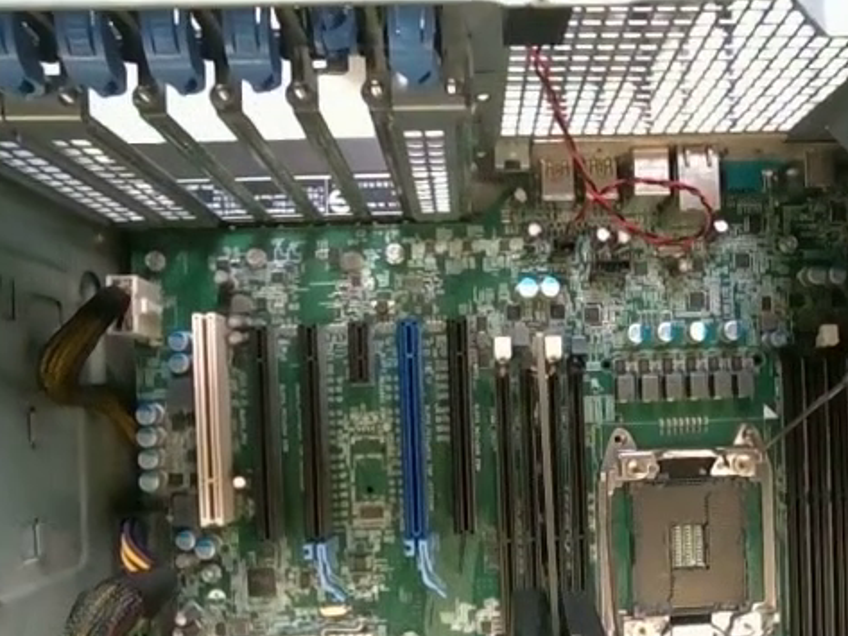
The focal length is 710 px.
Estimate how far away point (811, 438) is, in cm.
30.7
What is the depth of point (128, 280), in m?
0.273
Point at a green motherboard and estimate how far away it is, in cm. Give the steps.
Position in the image: (438, 378)
Opposite edges: (148, 487), (783, 408)
Size in the image = sqrt((783 - 148)**2 + (487 - 408)**2) = 640 px
True size ~ 27.2 cm
Distance = focal length * true size / size in the image = 710 * 27.2 / 640 = 30.2 cm
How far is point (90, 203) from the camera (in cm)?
25.8
